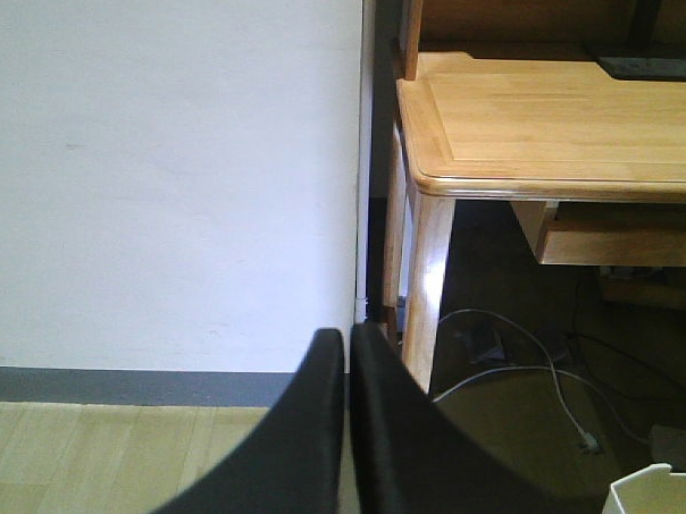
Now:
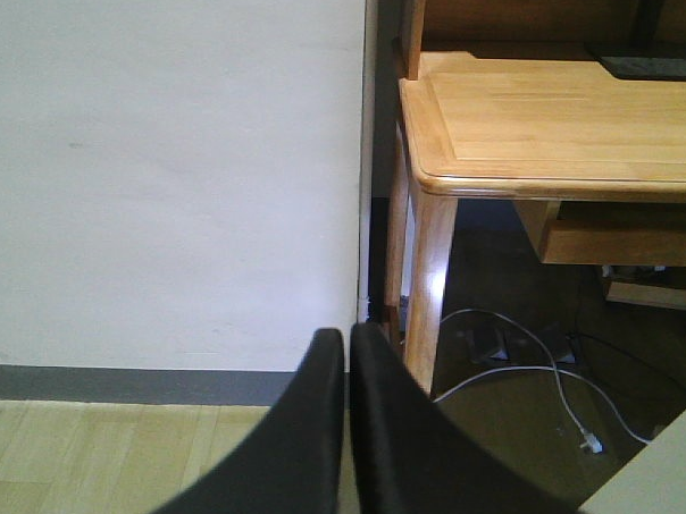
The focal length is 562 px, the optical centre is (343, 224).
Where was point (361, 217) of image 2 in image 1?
[359, 217]
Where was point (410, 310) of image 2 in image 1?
[408, 310]
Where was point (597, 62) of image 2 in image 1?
[595, 63]
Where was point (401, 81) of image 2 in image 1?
[399, 81]
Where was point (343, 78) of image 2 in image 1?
[341, 79]
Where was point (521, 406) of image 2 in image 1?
[519, 407]
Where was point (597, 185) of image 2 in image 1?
[595, 186]
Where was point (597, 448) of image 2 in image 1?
[595, 448]
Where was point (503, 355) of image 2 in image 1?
[501, 355]
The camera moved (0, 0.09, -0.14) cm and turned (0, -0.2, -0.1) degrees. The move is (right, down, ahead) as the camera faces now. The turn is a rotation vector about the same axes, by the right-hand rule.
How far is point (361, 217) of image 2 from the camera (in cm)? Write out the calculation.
Match in image 1: (359, 217)
Lens distortion: small
With the camera's turn undone = (359, 217) rotated by (0, 0.2, 0.1) degrees = (361, 217)
Shift in x = 361 − 361 = 0 px, too small to triangulate
Depth ≈ 97.3 cm
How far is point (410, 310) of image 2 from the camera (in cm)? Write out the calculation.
Match in image 1: (408, 310)
Lens distortion: small
With the camera's turn undone = (408, 310) rotated by (0, 0.2, 0.1) degrees = (410, 310)
Shift in x = 410 − 410 = 0 px, too small to triangulate
Depth ≈ 74.4 cm
